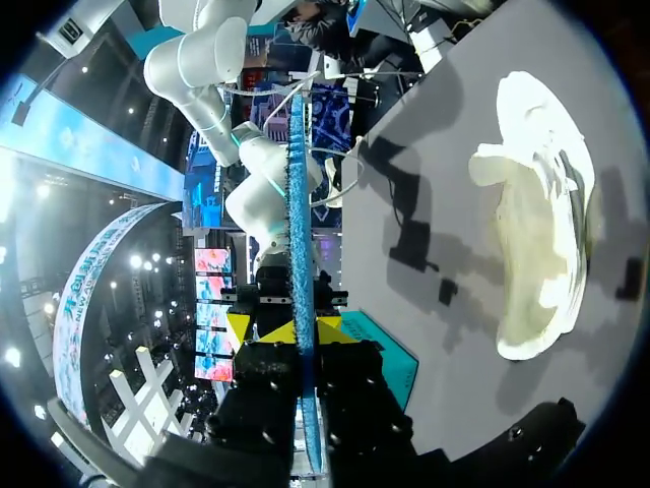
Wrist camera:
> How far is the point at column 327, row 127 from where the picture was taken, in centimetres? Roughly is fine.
229
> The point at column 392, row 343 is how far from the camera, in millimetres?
470
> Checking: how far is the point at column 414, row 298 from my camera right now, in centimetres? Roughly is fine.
42
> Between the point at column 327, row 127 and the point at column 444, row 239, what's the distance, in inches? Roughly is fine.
94
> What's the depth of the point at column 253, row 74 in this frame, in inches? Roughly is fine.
146
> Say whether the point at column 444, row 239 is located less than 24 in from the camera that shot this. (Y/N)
Y
